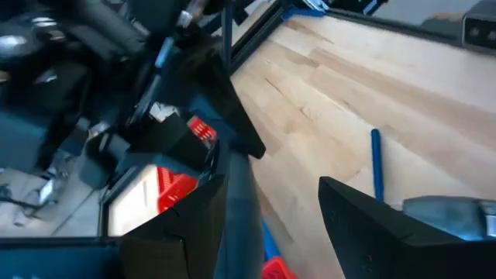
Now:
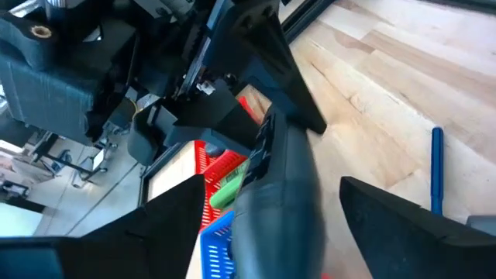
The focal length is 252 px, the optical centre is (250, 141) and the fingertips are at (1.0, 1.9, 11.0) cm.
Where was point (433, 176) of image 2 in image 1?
[375, 170]
